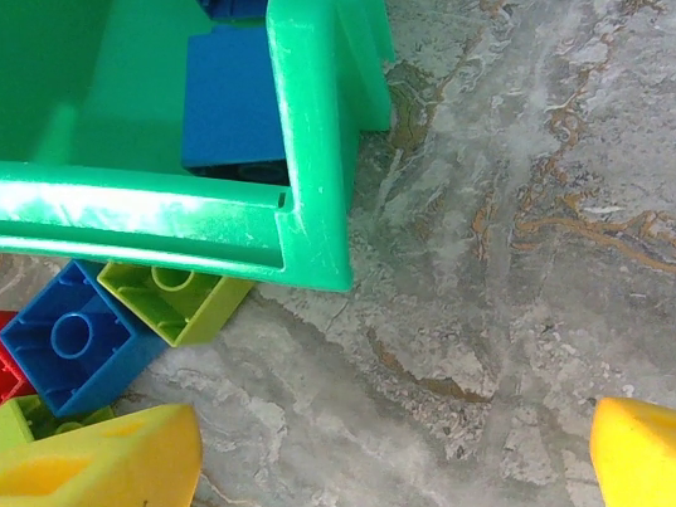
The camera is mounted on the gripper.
**If a divider were set up midway between the lime green lego @ x=183, y=305 and the blue brick @ x=79, y=346, which compartment would the lime green lego @ x=183, y=305 end up in, from the camera's view: right or left? Return JSON.**
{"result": "right"}

**Which direction should the blue brick @ x=79, y=346 be nudged, right or left, to bring it sideways toward the lime green lego @ x=183, y=305 in the picture? Return JSON.**
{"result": "right"}

